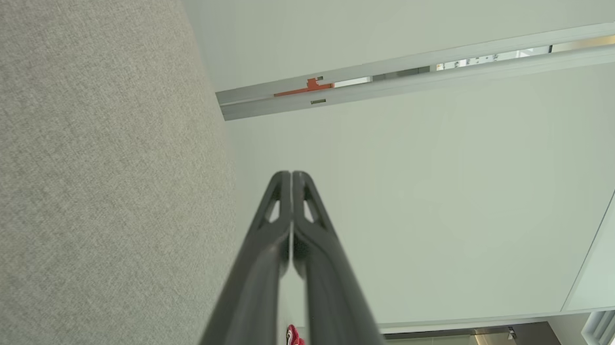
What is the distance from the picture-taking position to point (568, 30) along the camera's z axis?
2.171ft

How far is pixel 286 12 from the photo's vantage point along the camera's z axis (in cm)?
64.6

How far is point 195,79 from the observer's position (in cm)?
35.6

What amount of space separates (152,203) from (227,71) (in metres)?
0.549

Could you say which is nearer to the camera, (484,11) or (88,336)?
(88,336)

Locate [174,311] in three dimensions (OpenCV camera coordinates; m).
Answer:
(-0.108, 0.114, 0.253)

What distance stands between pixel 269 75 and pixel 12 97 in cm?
61.5

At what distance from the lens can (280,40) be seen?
2.232 feet

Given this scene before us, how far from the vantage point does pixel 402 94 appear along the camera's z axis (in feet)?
2.453

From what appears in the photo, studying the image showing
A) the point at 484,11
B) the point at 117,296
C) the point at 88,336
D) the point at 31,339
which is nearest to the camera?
the point at 31,339

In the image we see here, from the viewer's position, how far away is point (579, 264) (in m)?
1.058

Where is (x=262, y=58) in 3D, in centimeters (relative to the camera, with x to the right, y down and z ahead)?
(-10.1, -25.7, 70.2)

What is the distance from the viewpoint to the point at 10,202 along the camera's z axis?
13.5 centimetres

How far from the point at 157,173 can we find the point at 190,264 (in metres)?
0.091

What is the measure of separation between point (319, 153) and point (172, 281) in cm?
61.7

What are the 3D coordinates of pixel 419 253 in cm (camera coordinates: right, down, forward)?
(34.9, 25.5, 104.2)

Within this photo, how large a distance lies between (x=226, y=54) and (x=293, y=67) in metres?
0.154

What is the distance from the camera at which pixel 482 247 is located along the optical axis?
1.020m

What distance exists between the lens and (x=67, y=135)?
0.169 m

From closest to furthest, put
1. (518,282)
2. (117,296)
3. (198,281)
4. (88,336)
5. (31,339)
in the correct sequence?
(31,339) → (88,336) → (117,296) → (198,281) → (518,282)

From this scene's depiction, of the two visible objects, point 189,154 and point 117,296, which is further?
point 189,154

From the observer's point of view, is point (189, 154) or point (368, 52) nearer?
point (189, 154)

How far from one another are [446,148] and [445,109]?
106mm
